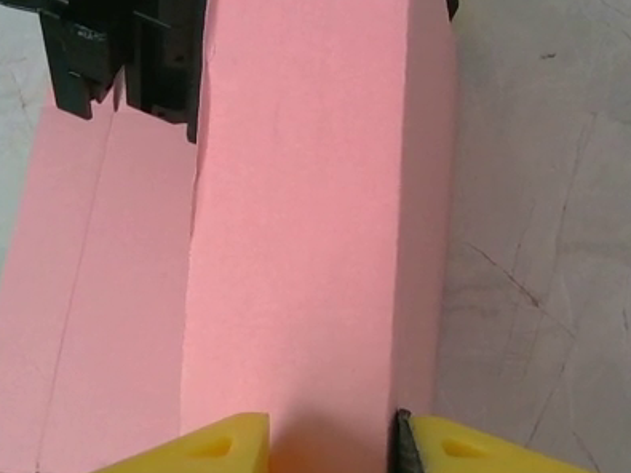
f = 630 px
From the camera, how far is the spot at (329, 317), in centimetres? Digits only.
9.1

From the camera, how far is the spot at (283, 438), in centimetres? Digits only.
9.0

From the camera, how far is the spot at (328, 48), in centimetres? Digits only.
9.7

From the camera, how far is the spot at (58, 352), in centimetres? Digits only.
23.7

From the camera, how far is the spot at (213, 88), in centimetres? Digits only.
10.4

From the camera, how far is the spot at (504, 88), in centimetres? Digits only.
19.4

